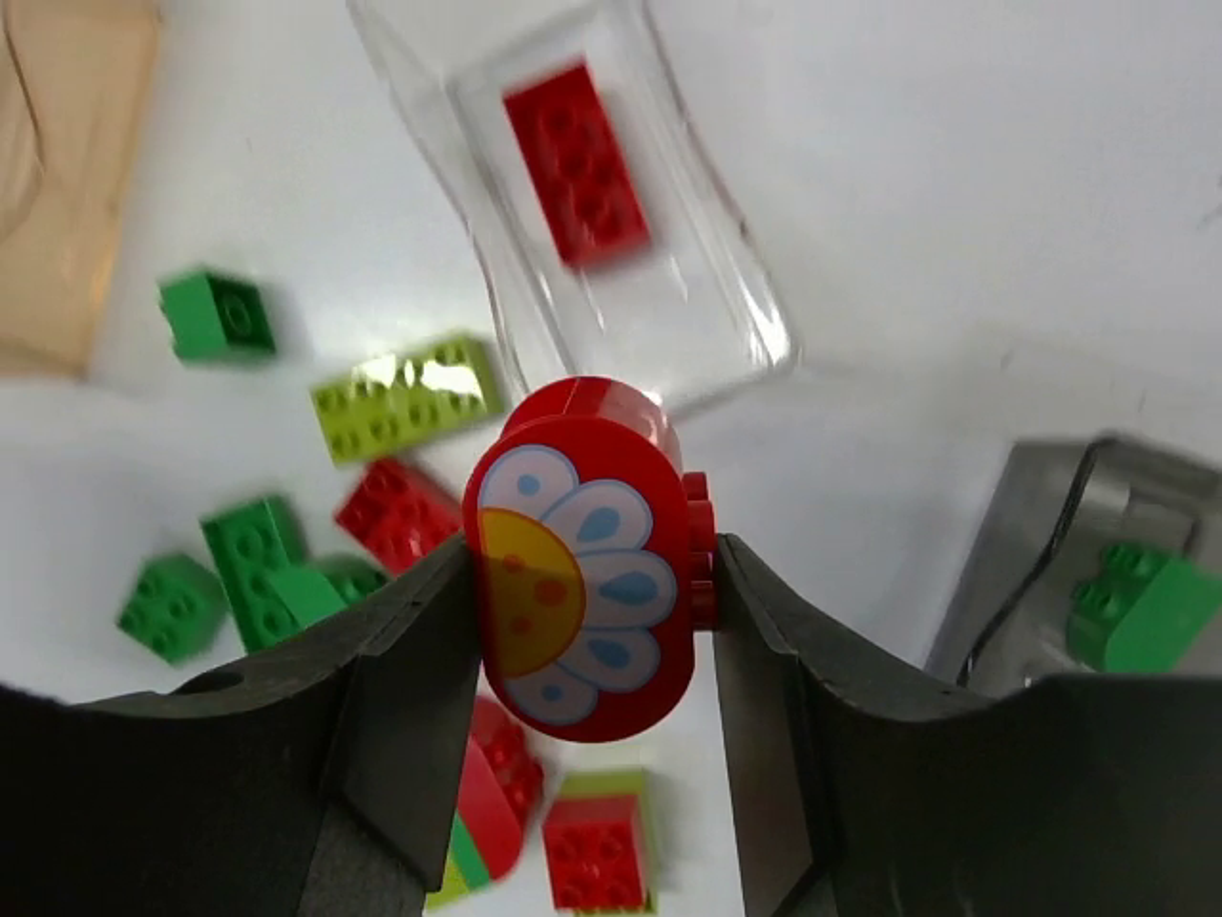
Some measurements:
- With col = 1 - int(2 * x / width), which index would the yellow-green brick at (396,402) get, column 1 or column 0?
= column 1
- Sweeping sideways from the photo's centre, which direction gets you to the square green brick at (214,314) before you hit the edge, right or left?
= left
